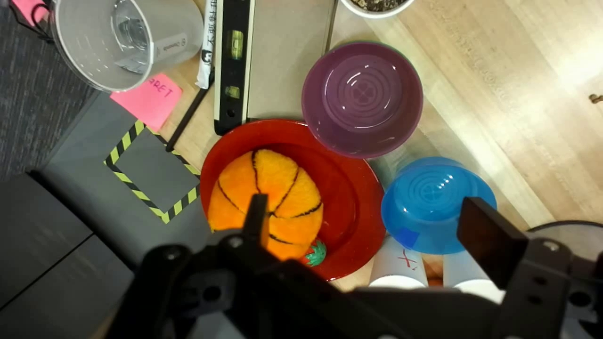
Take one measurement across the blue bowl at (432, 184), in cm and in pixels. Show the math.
Real span ≈ 11.6 cm
Edge pixels: (404, 246), (464, 167)
Span in the image = √((464 − 404)² + (246 − 167)²) = 99 px
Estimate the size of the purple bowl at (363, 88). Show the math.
Real span ≈ 11.9 cm
Edge pixels: (302, 100), (422, 100)
Span in the image = 422 − 302 = 120 px
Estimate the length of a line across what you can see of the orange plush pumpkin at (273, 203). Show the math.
Real span ≈ 13.3 cm
Edge pixels: (217, 179), (320, 223)
Span in the image = √((320 − 217)² + (223 − 179)²) = 112 px
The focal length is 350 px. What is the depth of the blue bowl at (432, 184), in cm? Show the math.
Distance from the camera = focal length × real span / span in the image = 350 × 11.6 / 99 = 41.0 cm
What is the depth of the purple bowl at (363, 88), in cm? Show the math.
Distance from the camera = focal length × real span / span in the image = 350 × 11.9 / 120 = 34.7 cm
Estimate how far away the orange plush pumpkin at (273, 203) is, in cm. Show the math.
Distance from the camera = focal length × real span / span in the image = 350 × 13.3 / 112 = 41.6 cm
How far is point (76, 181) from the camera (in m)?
2.130
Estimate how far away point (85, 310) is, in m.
2.023
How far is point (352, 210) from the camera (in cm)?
46.7
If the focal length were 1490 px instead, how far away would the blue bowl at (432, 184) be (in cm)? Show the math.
Distance from the camera = focal length × real span / span in the image = 1490 × 11.6 / 99 = 174.6 cm
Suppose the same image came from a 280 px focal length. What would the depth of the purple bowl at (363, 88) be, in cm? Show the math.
Distance from the camera = focal length × real span / span in the image = 280 × 11.9 / 120 = 27.8 cm
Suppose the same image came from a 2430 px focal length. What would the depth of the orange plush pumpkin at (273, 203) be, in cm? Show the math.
Distance from the camera = focal length × real span / span in the image = 2430 × 13.3 / 112 = 288.6 cm
